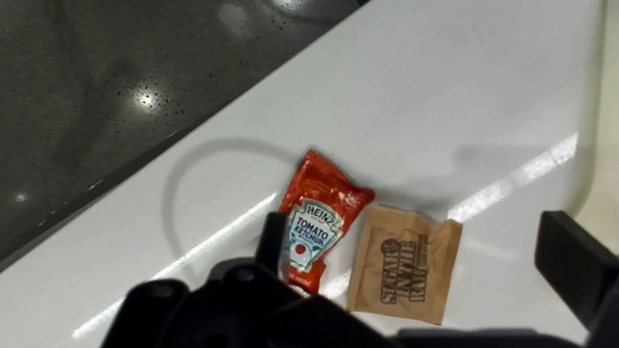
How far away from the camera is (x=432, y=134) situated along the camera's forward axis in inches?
8.80

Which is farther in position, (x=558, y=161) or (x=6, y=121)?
(x=6, y=121)

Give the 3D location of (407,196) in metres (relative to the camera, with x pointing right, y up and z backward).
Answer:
(0.050, -0.011, -0.233)

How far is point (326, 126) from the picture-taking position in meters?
0.228

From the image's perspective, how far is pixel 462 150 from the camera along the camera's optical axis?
0.224 meters

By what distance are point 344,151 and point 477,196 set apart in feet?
0.232

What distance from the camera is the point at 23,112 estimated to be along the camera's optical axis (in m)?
1.233

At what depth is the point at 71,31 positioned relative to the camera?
3.794 ft

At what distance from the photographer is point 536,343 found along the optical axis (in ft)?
0.299

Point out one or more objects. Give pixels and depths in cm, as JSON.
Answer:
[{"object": "brown sachet", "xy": [404, 267], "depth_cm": 23.5}, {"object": "red ketchup packet", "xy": [320, 223], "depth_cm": 23.4}]

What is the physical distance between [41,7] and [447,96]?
1.230 m

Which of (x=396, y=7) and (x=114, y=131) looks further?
(x=114, y=131)

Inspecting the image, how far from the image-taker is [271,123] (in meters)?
0.231

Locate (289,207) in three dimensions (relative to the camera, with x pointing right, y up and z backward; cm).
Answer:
(-1.0, -1.7, -23.5)

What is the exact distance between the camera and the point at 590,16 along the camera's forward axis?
200 millimetres

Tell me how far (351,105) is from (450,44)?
54mm

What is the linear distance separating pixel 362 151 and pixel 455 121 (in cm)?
4.7

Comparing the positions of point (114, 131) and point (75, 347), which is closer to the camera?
point (75, 347)
